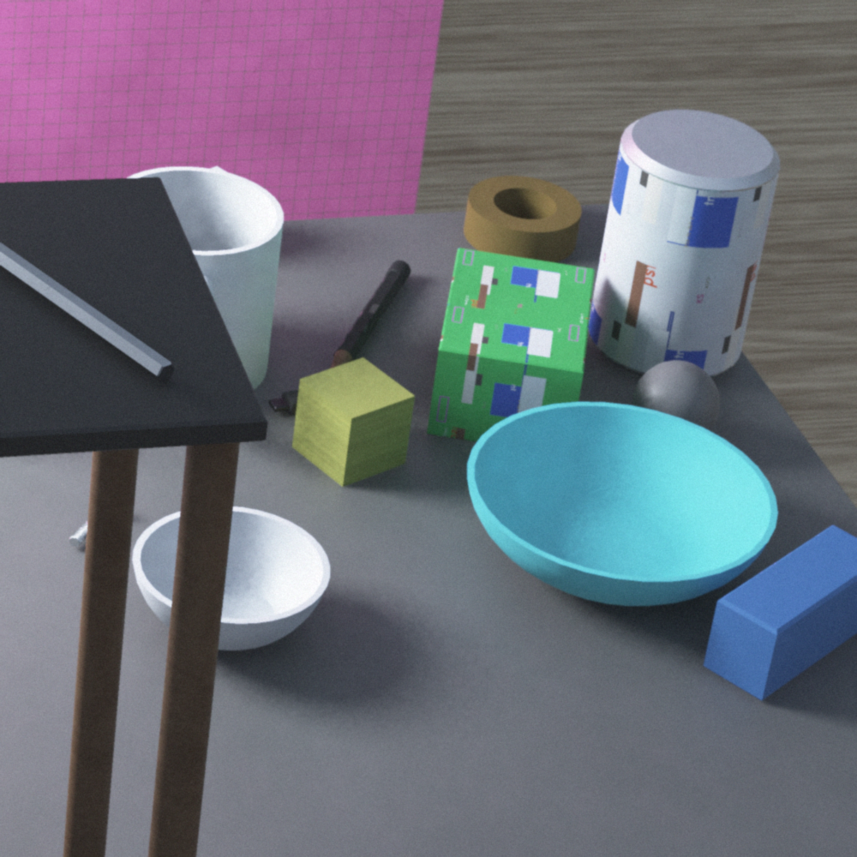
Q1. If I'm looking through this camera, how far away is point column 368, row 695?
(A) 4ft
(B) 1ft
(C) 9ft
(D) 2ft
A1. A

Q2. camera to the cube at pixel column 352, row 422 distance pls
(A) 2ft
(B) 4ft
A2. B

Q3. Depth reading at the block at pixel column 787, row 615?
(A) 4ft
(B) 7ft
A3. A

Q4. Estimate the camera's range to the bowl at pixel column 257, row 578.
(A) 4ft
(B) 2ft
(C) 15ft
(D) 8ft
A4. A

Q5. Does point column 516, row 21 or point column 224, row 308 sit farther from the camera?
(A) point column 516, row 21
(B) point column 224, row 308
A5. A

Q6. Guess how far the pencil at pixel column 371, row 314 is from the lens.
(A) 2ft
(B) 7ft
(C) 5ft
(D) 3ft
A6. C

